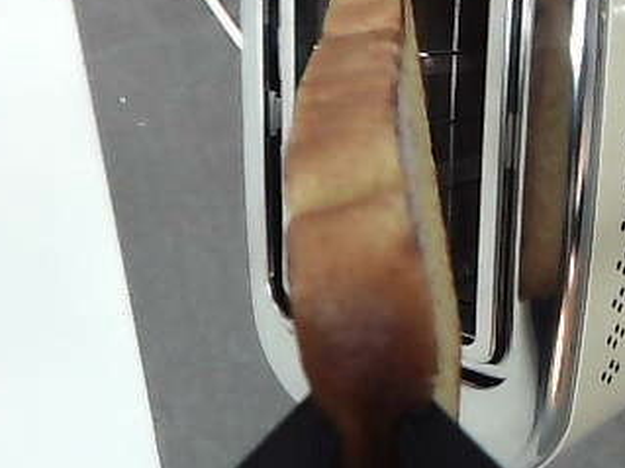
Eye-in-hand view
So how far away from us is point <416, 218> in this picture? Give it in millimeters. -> about 114 mm
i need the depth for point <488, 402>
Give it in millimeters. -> about 290 mm
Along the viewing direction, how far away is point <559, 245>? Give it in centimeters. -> about 26.3 cm
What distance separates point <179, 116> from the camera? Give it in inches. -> about 26.0 in
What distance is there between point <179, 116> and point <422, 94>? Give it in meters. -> about 0.517 m
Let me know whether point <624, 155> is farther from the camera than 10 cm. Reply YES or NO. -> YES
